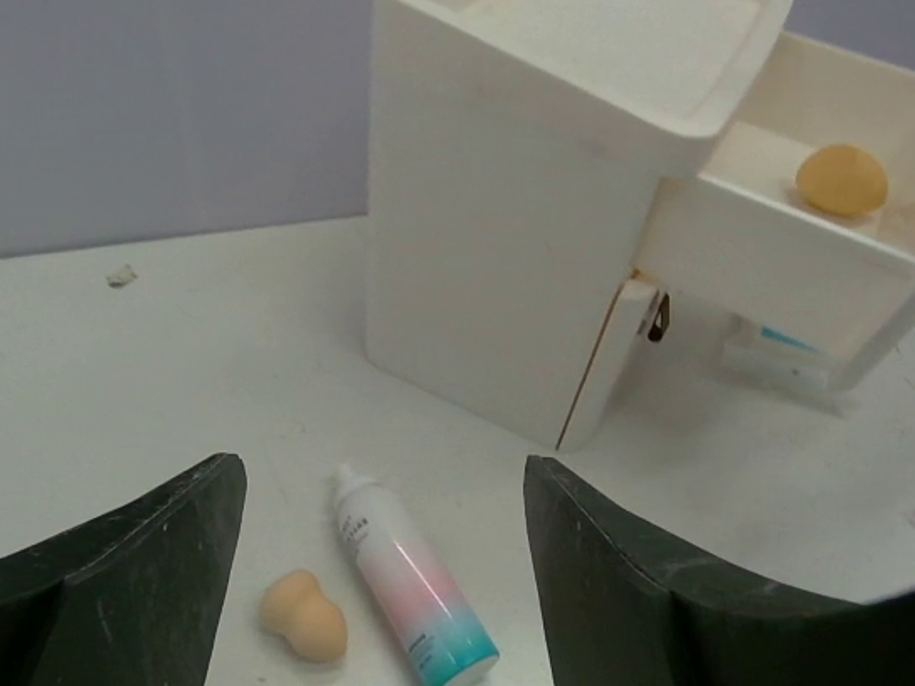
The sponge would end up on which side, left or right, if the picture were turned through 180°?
right
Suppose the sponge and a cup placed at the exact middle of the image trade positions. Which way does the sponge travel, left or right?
right
